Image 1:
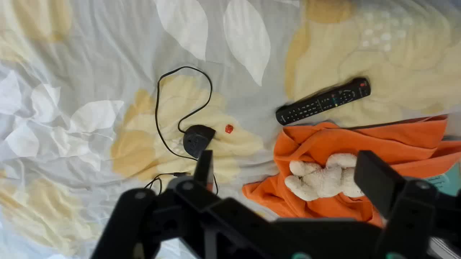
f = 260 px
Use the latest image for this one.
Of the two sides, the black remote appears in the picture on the right.
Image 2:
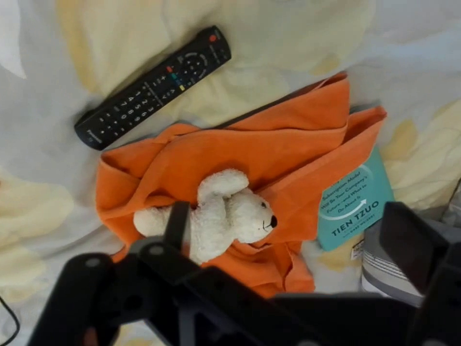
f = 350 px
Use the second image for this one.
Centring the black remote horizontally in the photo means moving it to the right.
